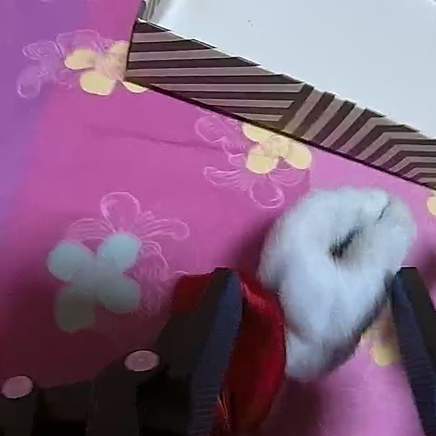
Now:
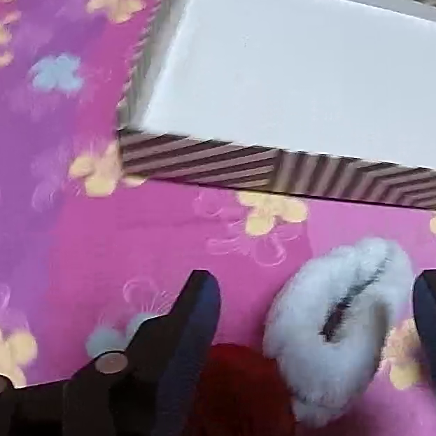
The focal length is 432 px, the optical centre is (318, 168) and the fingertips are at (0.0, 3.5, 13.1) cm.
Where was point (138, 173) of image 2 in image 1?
[141, 79]
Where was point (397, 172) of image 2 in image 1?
[413, 139]
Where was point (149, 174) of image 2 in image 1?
[153, 83]
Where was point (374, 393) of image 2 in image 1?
[352, 366]
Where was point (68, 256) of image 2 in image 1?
[45, 153]
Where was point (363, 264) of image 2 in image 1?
[368, 210]
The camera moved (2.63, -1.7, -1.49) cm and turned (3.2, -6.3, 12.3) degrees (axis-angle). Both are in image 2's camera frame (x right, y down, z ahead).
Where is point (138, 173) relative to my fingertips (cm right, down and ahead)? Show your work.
In image 1: (141, 79)
Lens distortion: large, but it has little effect on this depth
Corrected for the turn = (141, 79) rotated by (-3.2, 6.3, -12.3) degrees = (184, 140)
Parallax in x = 184 - 138 = 46 px
Pixels from centre = 184 - 318 = -134 px
Depth = (focal length * move right - pixels from centre * move ahead) / parallax = (432 * 2.63 - (-134) * (-1.49)) / 46 = (1136.16 - 199.66) / 46 = 936.5 / 46 = 20.4 cm
Right of the camera: about -9.1 cm
Down from the camera: about 0.3 cm
Offset = (right, down, depth) - fingertips = (-9.1, 0.3, 20.4) - (0.0, 3.5, 13.1) = (-9.1, -3.2, 7.3) cm
Would the fingertips close on that exact spot? no
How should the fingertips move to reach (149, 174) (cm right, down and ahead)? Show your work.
In image 1: (153, 83)
Lens distortion: large, but it has little effect on this depth
Corrected for the turn = (153, 83) rotated by (-3.2, 6.3, -12.3) degrees = (195, 141)
Parallax in x = 195 - 149 = 46 px
Pixels from centre = 195 - 318 = -123 px
Depth = (focal length * move right - pixels from centre * move ahead) / parallax = (432 * 2.63 - (-123) * (-1.49)) / 46 = (1136.16 - 183.27) / 46 = 952.89 / 46 = 20.7 cm
Right of the camera: about -8.6 cm
Down from the camera: about 0.3 cm
Offset = (right, down, depth) - fingertips = (-8.6, 0.3, 20.7) - (0.0, 3.5, 13.1) = (-8.6, -3.2, 7.6) cm
Would the fingertips close on that exact spot? no
